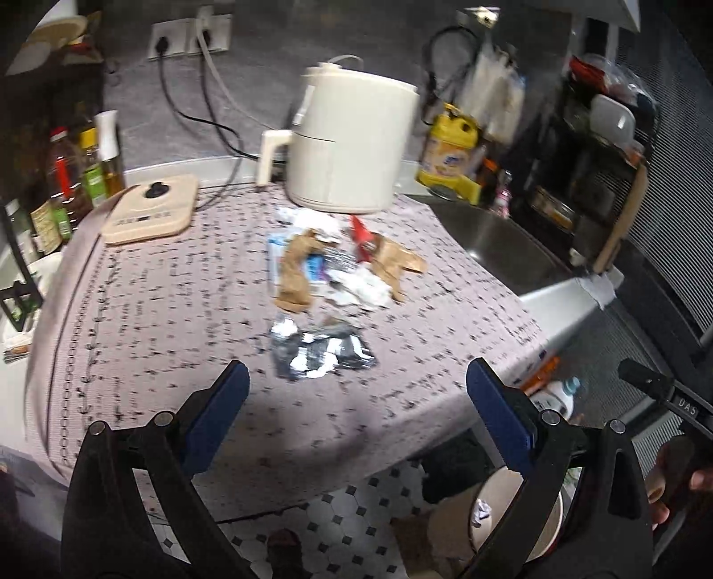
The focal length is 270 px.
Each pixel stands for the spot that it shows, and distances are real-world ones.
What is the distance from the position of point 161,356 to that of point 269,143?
0.389 m

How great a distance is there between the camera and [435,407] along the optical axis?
0.785ft

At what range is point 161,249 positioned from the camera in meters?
0.327

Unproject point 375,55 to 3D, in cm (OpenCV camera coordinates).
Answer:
(4.5, -53.5, 47.2)

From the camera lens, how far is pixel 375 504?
817 millimetres

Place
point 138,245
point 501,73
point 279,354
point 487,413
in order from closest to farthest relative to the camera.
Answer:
point 487,413 < point 279,354 < point 138,245 < point 501,73

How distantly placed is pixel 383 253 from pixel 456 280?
0.134 m

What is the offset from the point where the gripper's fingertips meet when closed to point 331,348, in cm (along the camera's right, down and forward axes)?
(-2.3, 2.6, 12.6)

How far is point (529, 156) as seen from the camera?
649mm

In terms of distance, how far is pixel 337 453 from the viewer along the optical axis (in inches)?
8.02

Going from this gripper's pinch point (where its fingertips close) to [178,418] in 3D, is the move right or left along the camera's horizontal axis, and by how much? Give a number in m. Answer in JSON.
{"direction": "left", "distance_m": 0.056}

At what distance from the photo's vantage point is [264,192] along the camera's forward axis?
1.671 ft

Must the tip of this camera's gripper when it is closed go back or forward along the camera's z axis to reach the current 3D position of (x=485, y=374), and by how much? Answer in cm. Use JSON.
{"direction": "back", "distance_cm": 3.7}

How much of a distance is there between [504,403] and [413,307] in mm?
259

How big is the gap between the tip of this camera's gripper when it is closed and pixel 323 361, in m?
0.132

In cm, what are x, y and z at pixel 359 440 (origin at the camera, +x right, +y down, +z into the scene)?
(0.3, 13.1, 20.4)

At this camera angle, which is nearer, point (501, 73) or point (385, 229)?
point (385, 229)

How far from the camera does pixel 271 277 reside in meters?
0.329

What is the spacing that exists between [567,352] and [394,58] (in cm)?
104.1

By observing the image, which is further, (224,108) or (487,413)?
(224,108)

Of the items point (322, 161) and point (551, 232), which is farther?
point (551, 232)

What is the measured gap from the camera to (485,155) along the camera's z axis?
734 millimetres

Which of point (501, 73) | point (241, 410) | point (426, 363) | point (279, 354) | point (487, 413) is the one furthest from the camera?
point (501, 73)

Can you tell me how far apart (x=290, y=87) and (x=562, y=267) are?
757 mm

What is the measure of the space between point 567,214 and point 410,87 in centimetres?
51.4

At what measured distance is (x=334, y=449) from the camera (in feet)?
0.644

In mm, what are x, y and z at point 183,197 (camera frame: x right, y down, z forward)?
(-302, -153, 395)
